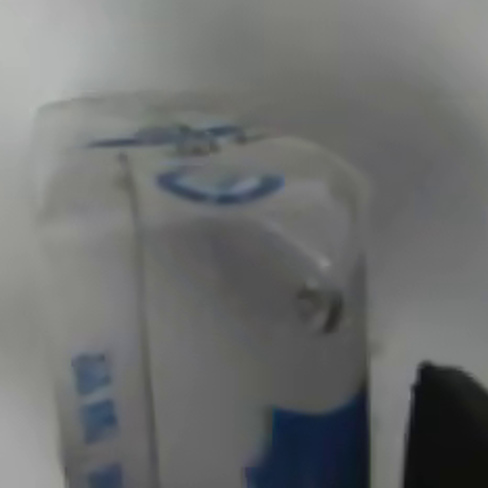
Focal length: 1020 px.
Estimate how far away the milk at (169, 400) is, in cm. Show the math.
Real size: about 3.4 cm
Edge pixels: (57, 406), (369, 391)
Apparent size = sqrt((369 - 57)^2 + (406 - 391)^2) = 312 px
Distance from the camera = focal length * real size / apparent size = 1020 * 3.4 / 312 = 11.1 cm
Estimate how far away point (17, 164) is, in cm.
21.2
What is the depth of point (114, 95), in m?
0.21
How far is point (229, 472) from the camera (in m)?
0.11
